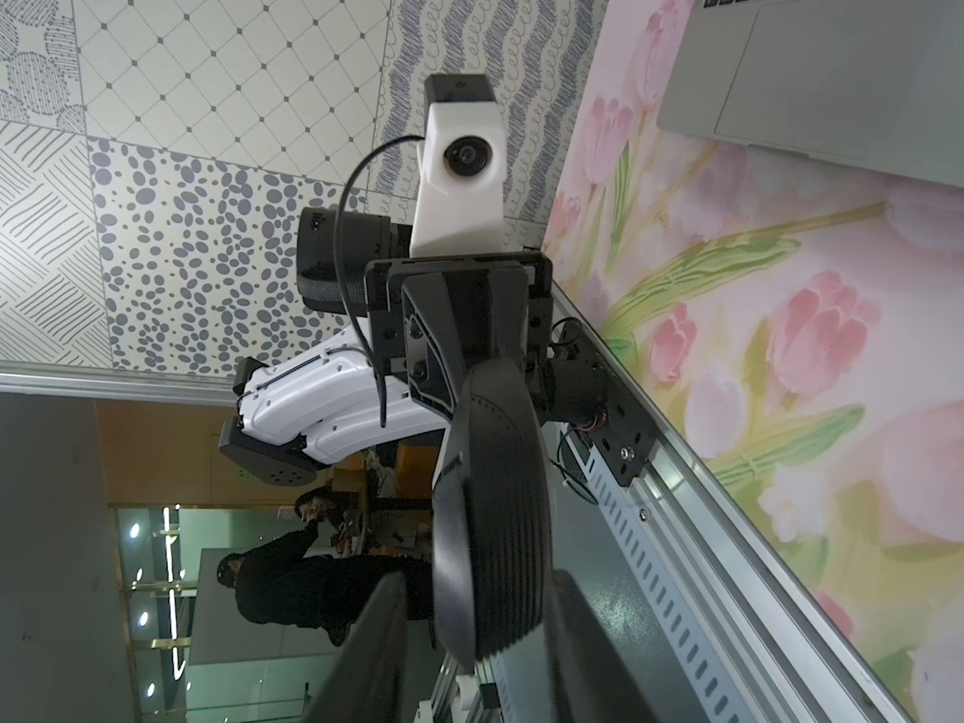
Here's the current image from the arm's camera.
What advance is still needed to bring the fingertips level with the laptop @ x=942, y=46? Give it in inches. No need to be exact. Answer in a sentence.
The approach depth from the fingertips to the laptop @ x=942, y=46 is about 9 in.

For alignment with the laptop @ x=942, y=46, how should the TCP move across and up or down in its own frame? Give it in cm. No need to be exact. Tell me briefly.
It's 24 cm right and 10 cm up.

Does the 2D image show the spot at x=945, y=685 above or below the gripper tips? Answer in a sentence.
In the 2D image, the spot at x=945, y=685 is below the gripper tips.

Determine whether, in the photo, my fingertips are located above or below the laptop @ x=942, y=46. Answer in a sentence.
In the photo, the fingertips are below the laptop @ x=942, y=46.

